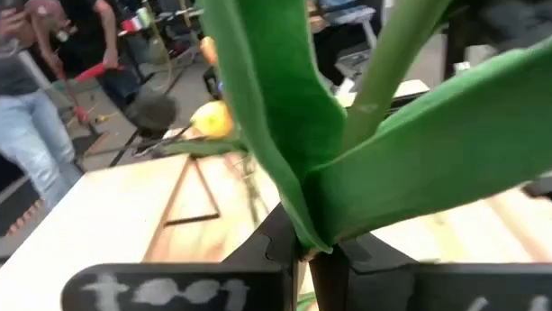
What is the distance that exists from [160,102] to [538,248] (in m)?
0.48

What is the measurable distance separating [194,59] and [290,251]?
4.67 metres

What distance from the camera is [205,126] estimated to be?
0.24 metres

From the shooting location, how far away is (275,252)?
6.3cm

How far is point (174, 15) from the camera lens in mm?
3707

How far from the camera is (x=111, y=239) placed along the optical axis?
34.6 cm

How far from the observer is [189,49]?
13.773 ft

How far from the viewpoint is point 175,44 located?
4.04 m

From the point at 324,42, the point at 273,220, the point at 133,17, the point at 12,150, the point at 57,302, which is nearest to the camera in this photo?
the point at 273,220

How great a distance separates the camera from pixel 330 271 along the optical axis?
0.07 meters

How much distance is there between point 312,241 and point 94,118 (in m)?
4.17

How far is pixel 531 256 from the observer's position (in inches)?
14.15

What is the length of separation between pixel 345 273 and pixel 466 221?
0.45 meters

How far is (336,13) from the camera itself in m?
1.93

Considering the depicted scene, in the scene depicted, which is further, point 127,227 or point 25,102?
point 25,102

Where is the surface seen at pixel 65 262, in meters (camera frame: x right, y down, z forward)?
(-0.242, 0.123, 0.332)

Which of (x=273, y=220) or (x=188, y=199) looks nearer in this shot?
(x=273, y=220)

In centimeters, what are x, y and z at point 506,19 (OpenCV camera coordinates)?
(20.7, -12.2, 25.8)

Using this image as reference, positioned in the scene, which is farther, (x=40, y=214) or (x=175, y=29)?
(x=175, y=29)

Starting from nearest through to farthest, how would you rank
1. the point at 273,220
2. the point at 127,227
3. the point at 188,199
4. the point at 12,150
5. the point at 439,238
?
the point at 273,220
the point at 127,227
the point at 439,238
the point at 188,199
the point at 12,150

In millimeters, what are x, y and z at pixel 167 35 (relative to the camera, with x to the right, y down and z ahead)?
(-1474, -1634, 3965)

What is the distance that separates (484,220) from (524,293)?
47.2cm

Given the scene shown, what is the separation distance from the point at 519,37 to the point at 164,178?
1.429 feet
